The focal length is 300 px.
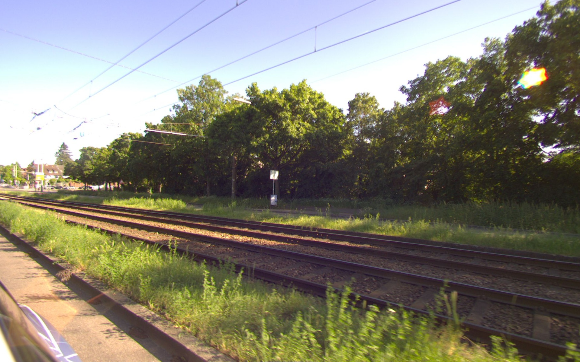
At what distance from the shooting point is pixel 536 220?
13116mm

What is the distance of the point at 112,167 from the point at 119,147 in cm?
396

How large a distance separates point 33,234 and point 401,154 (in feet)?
83.5

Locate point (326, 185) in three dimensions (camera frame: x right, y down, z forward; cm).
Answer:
(401, 52, 2934)

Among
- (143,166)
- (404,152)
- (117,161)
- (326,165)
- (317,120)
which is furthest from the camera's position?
(117,161)

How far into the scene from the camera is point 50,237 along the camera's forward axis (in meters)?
7.05

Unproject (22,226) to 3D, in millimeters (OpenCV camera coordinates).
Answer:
(-7841, 1341, 8981)

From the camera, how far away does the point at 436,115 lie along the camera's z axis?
83.2 feet

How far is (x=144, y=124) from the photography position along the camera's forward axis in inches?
1907

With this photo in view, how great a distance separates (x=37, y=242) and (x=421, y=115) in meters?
24.1

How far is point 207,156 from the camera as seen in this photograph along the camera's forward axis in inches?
1512

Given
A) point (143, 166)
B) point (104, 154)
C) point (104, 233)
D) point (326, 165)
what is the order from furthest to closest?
point (104, 154) → point (143, 166) → point (326, 165) → point (104, 233)

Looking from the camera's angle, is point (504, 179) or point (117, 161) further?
point (117, 161)

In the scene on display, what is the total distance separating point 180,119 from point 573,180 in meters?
36.9

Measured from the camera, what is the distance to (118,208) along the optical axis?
2317cm

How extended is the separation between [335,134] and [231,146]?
11786mm

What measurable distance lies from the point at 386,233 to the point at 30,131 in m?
26.2

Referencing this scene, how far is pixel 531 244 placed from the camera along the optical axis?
721 cm

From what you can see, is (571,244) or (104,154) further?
(104,154)

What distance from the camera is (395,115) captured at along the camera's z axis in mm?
27545

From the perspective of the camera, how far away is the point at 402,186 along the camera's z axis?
1089 inches

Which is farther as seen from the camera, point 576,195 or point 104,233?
point 576,195

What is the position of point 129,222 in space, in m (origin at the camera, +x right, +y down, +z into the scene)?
(-7.39, 1.94, 14.25)
